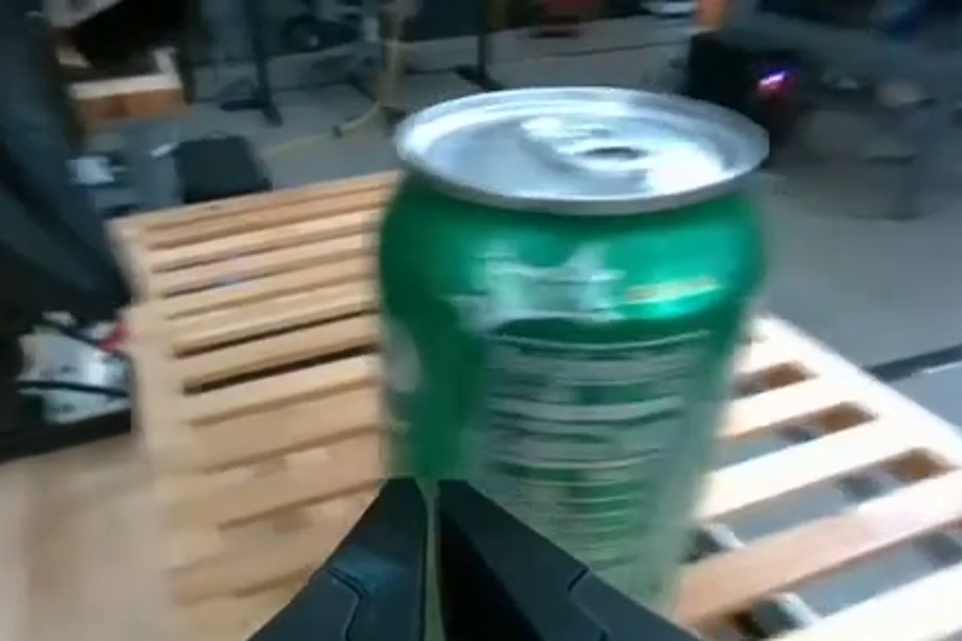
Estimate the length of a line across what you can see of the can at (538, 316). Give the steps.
Real span ≈ 7.0 cm
Edges: (380, 274), (729, 367)
Span in the image = sqrt((729 - 380)^2 + (367 - 274)^2) = 361 px
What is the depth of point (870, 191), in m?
2.92
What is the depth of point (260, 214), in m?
0.41
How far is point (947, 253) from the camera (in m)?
2.48
